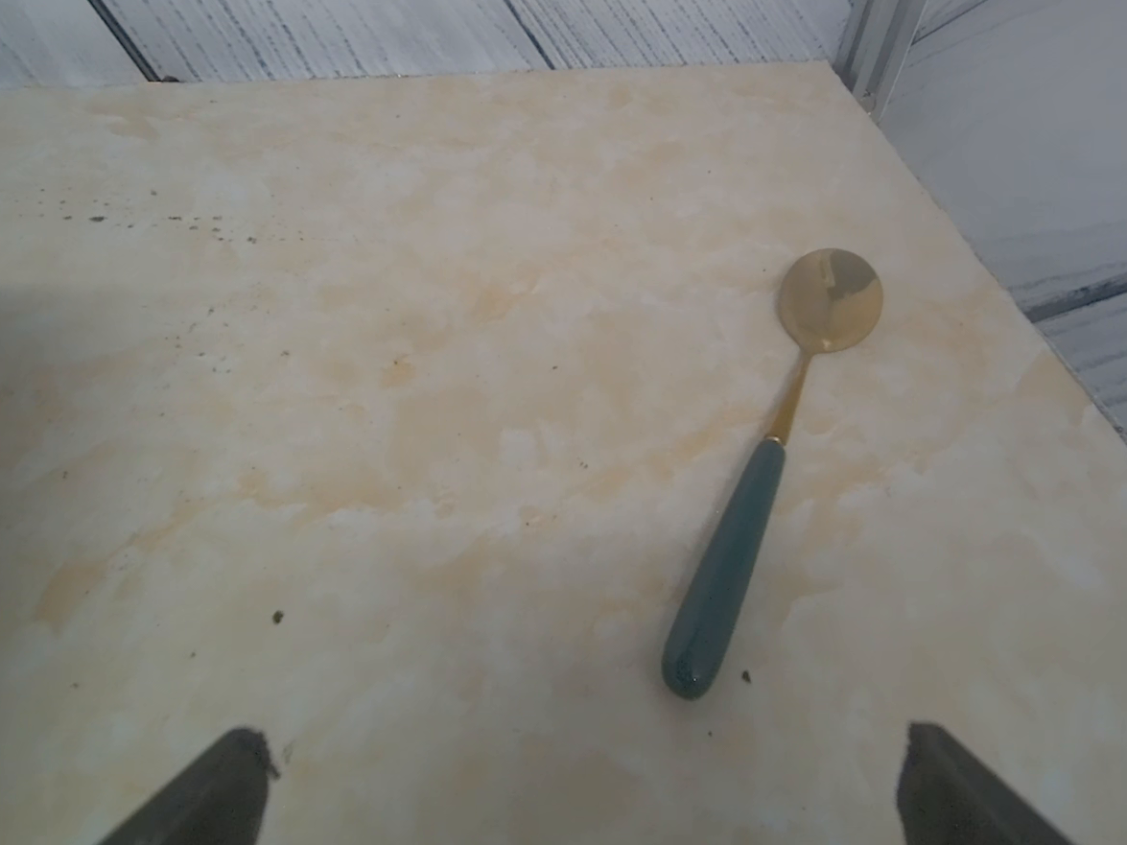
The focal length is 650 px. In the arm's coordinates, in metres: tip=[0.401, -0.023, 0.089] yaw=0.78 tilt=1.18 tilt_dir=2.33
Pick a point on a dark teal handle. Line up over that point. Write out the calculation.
Dark teal handle: pixel (724, 574)
Where the gripper would land: (574, 830)
Gap right in the image ≈ 0.042 m
Gap up in the image ≈ 0.057 m
Image right, in the arm's axes = (cos(yaw), sin(yaw)) = (cos(0.78), sin(0.78)) = (0.711, 0.703)
Image up, in the arm's axes = (-sin(yaw), cos(yaw)) = (-0.703, 0.711)
Move = gap right · image right + gap up · image up = 0.042 · (0.711, 0.703) + 0.057 · (-0.703, 0.711) = (-0.010, 0.070) m
Goal = tip + move = (0.401, -0.023) + (-0.010, 0.070) = (0.391, 0.047) m
Length of the move = √((-0.010)² + 0.070²) = 0.071 m
Already lined up (within 0.02 m)? 0.071 ≥ 0.02, so no
